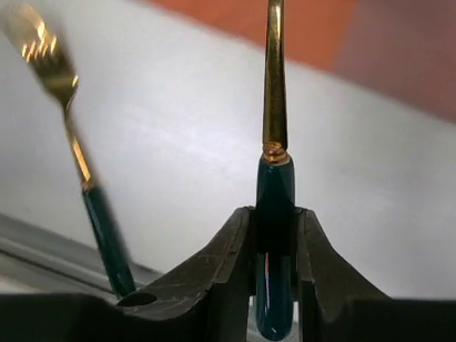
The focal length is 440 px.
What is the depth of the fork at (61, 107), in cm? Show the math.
Actual size ≈ 16.1 cm
Opposite edges: (16, 3), (127, 255)
Size in pixels = √((127 − 16)² + (255 − 3)²) = 275 px
Depth = focal length × actual size / size in pixels = 440 × 16.1 / 275 = 25.8 cm
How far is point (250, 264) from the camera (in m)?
0.116
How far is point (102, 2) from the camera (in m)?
0.230
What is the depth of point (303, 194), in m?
0.255
